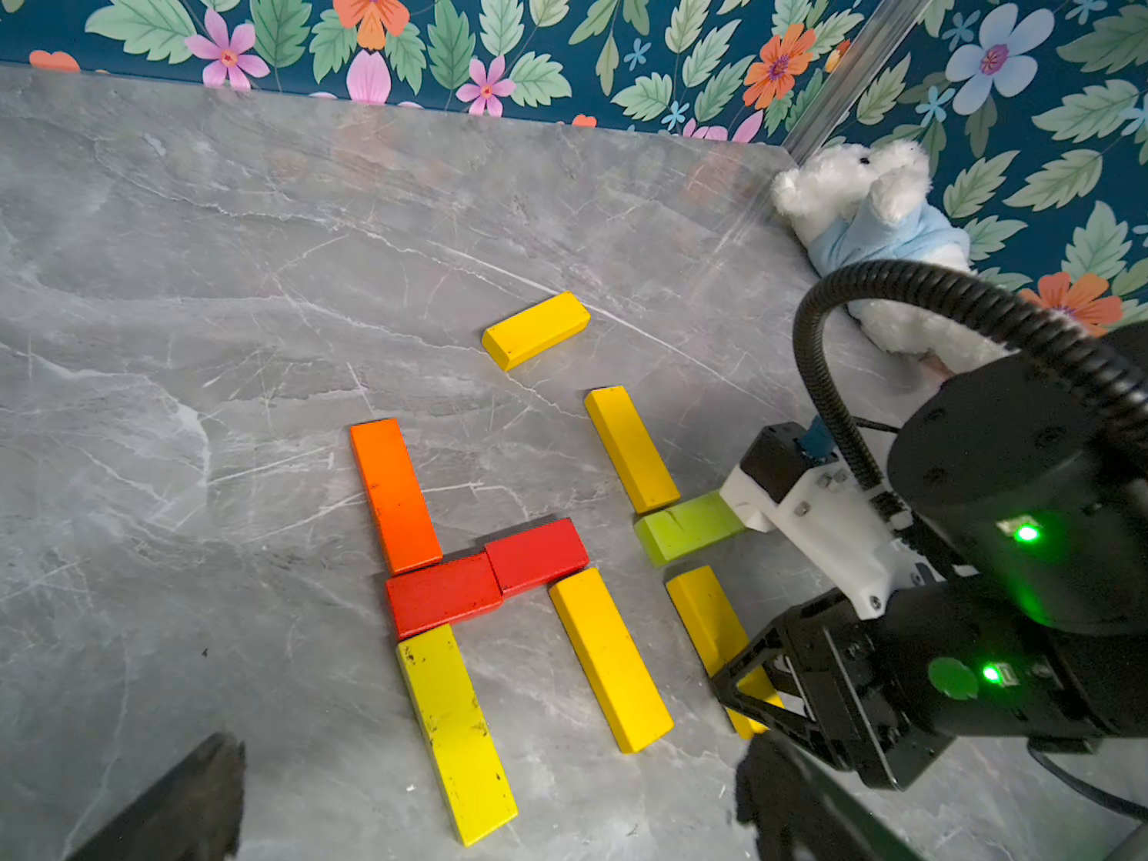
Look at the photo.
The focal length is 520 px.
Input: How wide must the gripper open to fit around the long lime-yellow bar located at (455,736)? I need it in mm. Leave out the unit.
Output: 29
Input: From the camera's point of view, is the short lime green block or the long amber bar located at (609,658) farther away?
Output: short lime green block
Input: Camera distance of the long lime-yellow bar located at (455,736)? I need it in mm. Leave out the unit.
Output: 248
